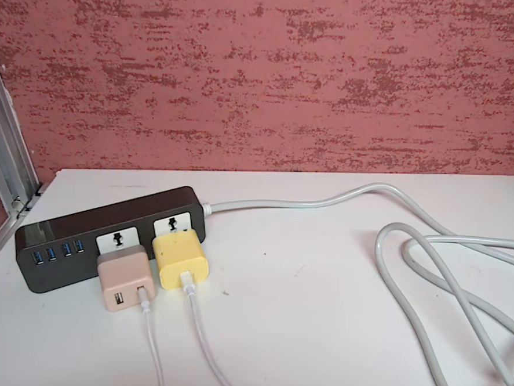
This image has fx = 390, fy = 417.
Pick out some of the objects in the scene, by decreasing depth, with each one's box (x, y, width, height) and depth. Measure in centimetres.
- yellow charger: [152, 229, 57, 61], 34.5 cm
- black power strip: [15, 186, 190, 107], 32.4 cm
- pink charger: [97, 246, 59, 65], 32.4 cm

